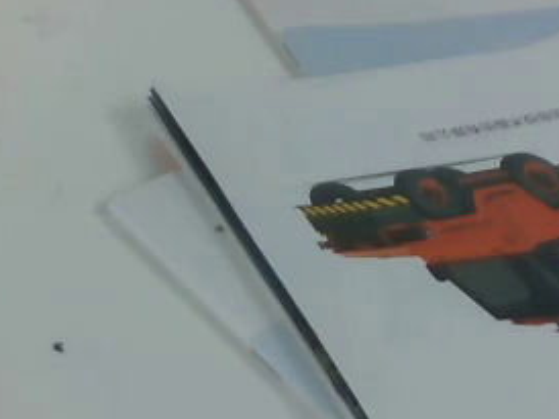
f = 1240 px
Q: Estimate depth: point (213, 66). (Unit: cm) Return JSON.
A: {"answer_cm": 35.9}
Q: depth check: point (86, 315) vs point (235, 148), which is farther
Return JSON.
A: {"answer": "point (235, 148)"}
Q: The brochures seen at (541, 252) — depth? (Unit: cm) Return JSON.
A: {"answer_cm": 32.3}
Q: Based on this photo, what's the distance between point (56, 391) and the brochures seen at (541, 252)? (Unit: cm) Return JSON.
A: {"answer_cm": 13.2}
